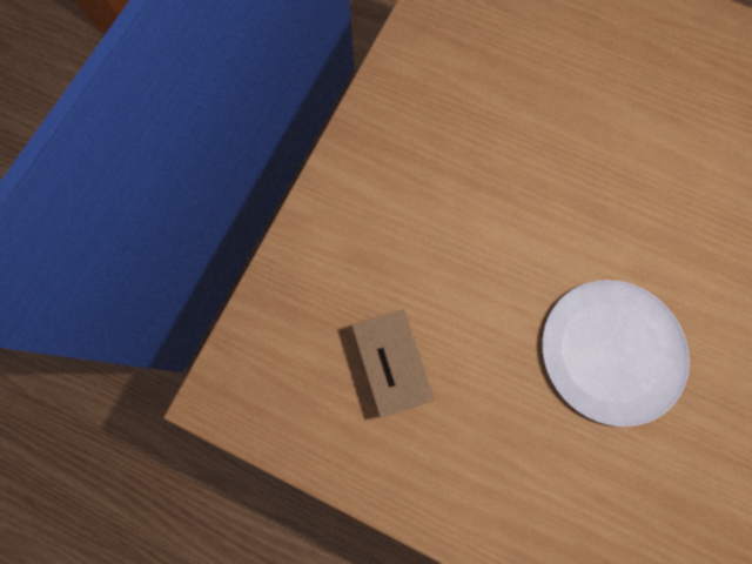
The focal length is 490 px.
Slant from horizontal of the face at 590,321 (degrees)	0
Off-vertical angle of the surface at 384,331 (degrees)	90
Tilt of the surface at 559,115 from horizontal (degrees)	0
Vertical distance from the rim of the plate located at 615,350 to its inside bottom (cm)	1.4
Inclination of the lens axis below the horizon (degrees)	76
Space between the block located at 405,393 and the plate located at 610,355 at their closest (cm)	17.1
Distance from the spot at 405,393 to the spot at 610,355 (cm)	31.2
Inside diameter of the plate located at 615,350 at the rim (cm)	20.6
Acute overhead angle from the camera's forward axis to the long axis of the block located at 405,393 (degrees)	17
